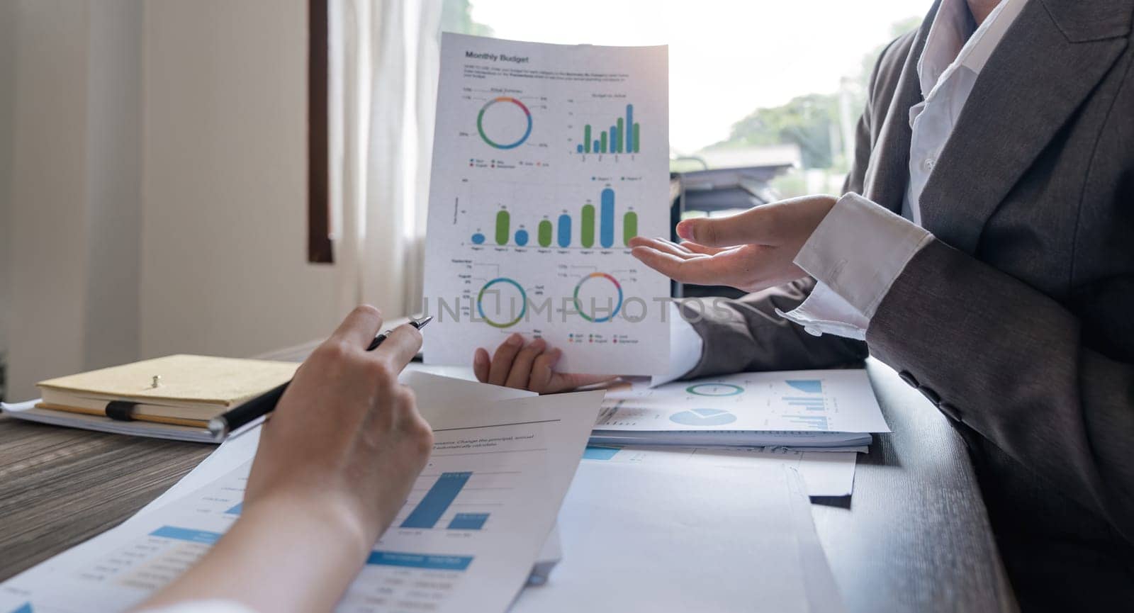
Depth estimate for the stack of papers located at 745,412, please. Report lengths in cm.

68 centimeters

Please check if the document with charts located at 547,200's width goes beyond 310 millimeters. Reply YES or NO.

NO

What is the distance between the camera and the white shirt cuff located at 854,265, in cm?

61 centimeters

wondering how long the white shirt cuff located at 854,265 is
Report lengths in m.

0.10 meters

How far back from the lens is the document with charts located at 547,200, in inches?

30 inches

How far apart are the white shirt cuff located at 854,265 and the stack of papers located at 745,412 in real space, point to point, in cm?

14 centimeters

